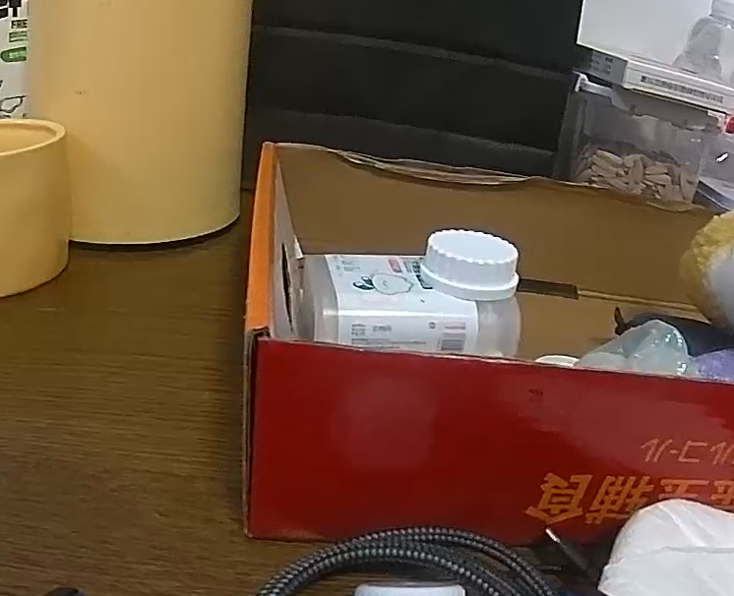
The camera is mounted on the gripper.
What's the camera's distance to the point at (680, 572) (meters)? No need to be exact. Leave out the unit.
0.18
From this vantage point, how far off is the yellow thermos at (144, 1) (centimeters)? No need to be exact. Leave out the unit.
36
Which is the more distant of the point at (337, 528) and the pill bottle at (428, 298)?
pill bottle at (428, 298)
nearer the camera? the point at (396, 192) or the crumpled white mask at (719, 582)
crumpled white mask at (719, 582)
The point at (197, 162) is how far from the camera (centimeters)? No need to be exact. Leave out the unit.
41
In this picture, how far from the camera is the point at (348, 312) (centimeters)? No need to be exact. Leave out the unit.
28
